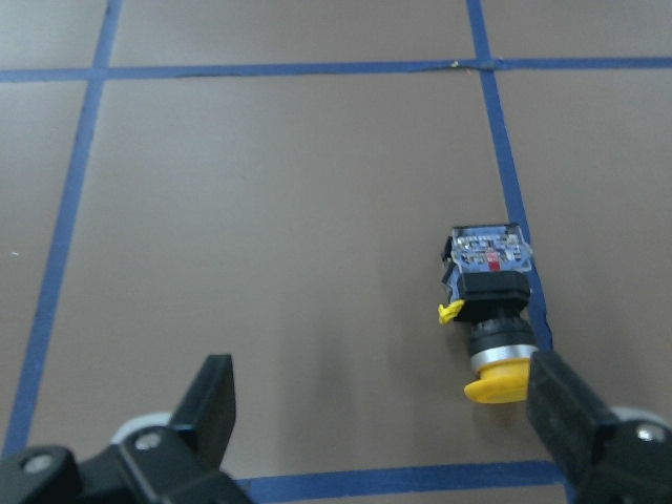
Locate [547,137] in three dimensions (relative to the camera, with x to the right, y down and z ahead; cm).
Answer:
(12.0, -6.7, 29.1)

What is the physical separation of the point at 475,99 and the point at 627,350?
0.543 ft

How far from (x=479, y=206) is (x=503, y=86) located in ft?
0.296

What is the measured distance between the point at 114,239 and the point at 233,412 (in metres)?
0.147

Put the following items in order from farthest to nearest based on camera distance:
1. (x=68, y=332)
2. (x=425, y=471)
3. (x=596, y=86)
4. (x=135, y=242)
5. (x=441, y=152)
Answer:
(x=596, y=86) > (x=441, y=152) > (x=135, y=242) > (x=68, y=332) > (x=425, y=471)

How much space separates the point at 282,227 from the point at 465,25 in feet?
0.626

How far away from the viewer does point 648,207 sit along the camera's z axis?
10.70 inches

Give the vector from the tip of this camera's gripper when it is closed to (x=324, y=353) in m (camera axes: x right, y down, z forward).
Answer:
(-0.021, 0.010, 0.073)

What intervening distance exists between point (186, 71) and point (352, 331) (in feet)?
0.631

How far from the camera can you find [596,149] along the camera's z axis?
288 millimetres

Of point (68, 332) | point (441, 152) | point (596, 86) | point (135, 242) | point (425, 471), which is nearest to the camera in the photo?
point (425, 471)

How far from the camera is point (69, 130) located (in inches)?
11.14

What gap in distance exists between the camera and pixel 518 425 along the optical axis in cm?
22.1

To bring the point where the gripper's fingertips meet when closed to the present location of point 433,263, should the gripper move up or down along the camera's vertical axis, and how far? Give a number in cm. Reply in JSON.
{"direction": "up", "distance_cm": 3.2}

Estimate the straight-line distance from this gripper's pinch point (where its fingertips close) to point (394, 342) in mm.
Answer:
78

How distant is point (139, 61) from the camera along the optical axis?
0.307 m

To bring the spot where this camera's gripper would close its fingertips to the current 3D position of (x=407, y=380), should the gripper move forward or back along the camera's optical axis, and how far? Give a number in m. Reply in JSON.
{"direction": "forward", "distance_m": 0.069}

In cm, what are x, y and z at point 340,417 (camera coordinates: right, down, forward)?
(-0.2, 7.5, 22.0)

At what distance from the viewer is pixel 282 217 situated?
263 mm

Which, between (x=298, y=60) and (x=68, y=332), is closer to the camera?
(x=68, y=332)

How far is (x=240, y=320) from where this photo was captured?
0.779ft

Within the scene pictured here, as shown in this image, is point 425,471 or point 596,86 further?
point 596,86

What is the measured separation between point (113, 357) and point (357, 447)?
0.119 meters

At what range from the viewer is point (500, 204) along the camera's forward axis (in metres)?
0.270

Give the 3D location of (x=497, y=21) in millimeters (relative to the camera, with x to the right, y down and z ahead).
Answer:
(103, -154, 330)

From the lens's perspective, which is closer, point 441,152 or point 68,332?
point 68,332

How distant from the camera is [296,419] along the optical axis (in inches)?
8.62
